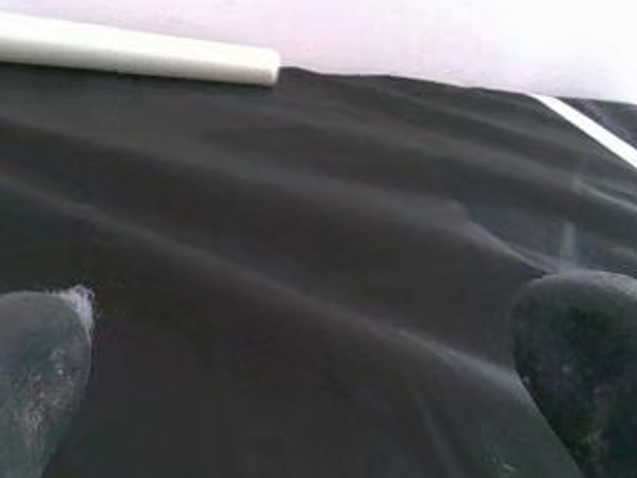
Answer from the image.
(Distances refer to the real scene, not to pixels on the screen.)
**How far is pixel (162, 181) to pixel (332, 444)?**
7.2 inches

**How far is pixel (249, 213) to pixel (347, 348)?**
4.1 inches

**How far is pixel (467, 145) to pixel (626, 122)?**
8.6 inches

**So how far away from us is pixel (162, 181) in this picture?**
14.8 inches

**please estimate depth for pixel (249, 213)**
14.3 inches

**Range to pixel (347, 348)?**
11.2 inches

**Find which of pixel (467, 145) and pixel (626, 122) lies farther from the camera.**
pixel (626, 122)

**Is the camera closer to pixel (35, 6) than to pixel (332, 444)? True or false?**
false

